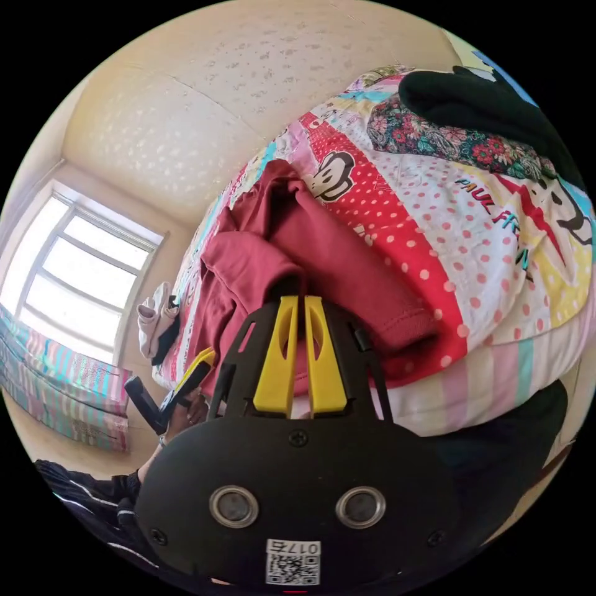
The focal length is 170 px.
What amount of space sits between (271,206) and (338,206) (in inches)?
7.45

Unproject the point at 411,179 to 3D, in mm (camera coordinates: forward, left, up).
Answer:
(169, -154, 169)

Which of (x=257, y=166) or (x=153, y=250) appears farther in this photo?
(x=153, y=250)

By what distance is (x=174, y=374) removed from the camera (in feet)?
1.676

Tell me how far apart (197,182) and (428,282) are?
209.4 centimetres

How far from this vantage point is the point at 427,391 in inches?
4.16

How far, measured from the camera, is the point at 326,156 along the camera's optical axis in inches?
13.85

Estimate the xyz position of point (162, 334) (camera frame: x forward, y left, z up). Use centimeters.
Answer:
(63.0, 60.2, -13.2)

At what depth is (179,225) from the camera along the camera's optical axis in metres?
1.719

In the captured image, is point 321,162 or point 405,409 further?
point 321,162

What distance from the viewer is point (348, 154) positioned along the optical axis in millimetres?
282

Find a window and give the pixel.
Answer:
[74, 273]

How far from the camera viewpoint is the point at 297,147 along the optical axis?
0.603m

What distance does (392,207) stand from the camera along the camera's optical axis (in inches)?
6.90

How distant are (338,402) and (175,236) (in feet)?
7.604

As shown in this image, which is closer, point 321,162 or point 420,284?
point 420,284

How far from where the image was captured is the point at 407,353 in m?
0.113

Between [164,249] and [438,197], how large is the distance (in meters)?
2.208
